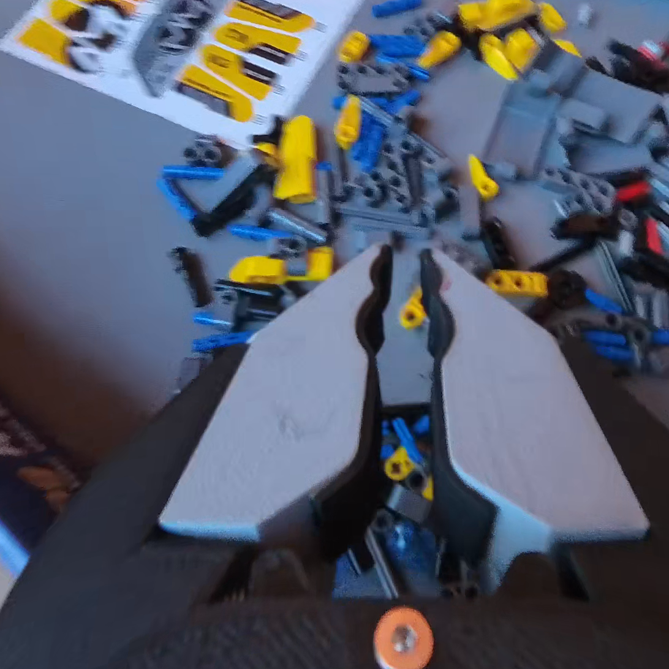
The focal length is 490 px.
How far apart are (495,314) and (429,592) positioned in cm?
11.3

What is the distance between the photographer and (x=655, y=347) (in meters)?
0.17

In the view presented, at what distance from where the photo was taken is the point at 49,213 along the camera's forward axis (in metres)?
0.21

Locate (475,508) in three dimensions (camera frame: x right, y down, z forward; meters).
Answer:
(0.021, 0.024, 0.069)

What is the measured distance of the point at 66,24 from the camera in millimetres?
235

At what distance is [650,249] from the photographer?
179 mm

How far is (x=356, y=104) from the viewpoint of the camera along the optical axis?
20.4cm

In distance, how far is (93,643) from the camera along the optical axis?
61mm

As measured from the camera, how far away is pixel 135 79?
8.88 inches

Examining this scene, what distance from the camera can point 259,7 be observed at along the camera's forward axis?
0.23 m

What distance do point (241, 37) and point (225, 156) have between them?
65mm

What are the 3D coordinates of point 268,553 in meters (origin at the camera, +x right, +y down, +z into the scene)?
(-0.007, 0.026, 0.066)

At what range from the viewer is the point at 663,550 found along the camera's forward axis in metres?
0.06

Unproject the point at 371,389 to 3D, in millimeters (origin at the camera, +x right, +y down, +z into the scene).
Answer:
(8, 9, 88)
